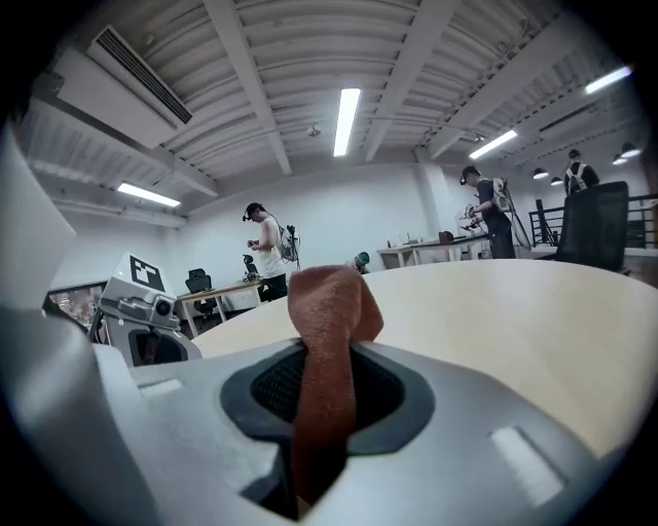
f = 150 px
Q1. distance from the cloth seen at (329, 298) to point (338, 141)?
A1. 8.2 ft

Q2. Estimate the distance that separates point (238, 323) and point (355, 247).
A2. 10.0 ft

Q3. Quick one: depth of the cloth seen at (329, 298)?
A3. 0.3 ft

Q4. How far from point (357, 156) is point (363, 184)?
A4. 2.3 ft

